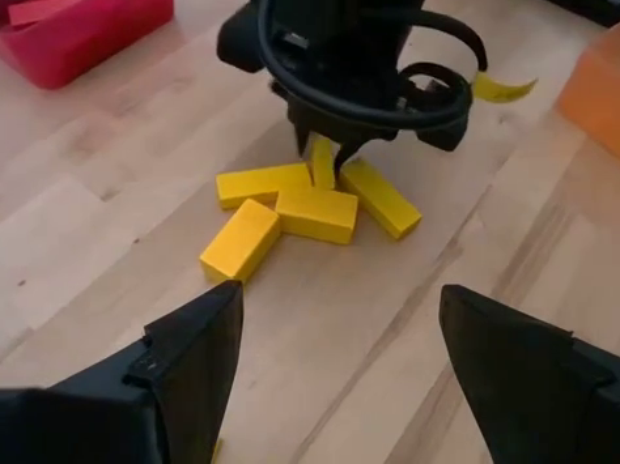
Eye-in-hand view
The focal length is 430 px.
- pre-approach gripper alignment for the red bin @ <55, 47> (centimetres): 23 to the left, 8 up
- TCP to the small yellow block @ <317, 211> along tool axis (centimetres): 21
- end effector advance needed to reach the red bin (centimetres): 31
